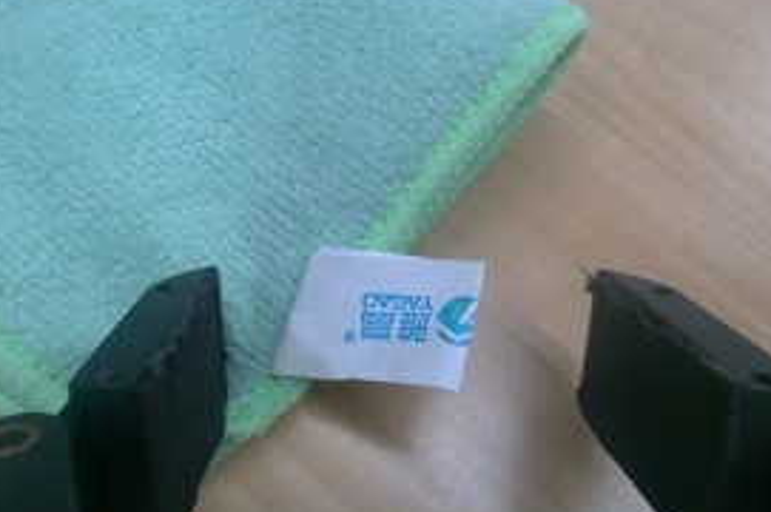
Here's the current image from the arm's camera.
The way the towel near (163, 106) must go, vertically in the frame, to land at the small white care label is down.
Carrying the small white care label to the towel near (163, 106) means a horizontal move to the left in the frame.
